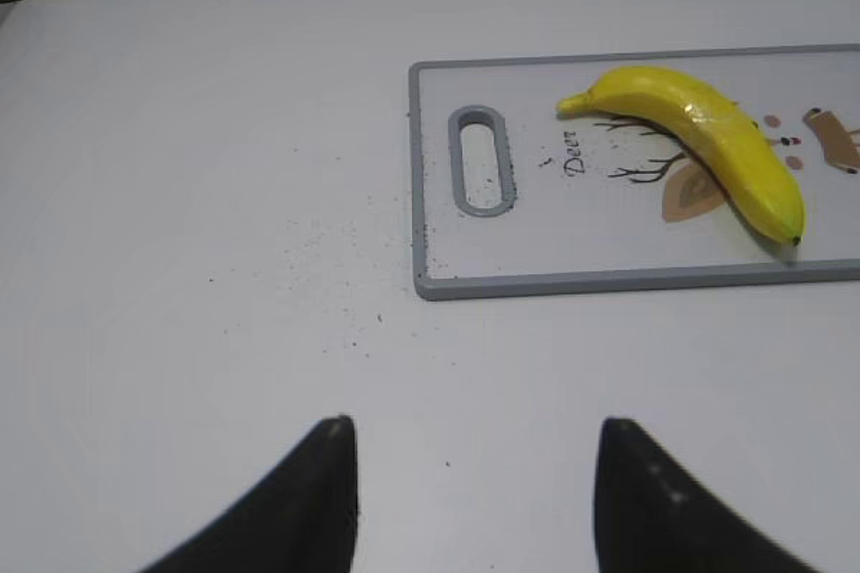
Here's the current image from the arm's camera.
forward distance from the fingertips along the approach axis to the cutting board @ (x=616, y=262) (inches) = 11.8
the cutting board @ (x=616, y=262) lateral offset from jaws (inches; positive means left) = -3.5
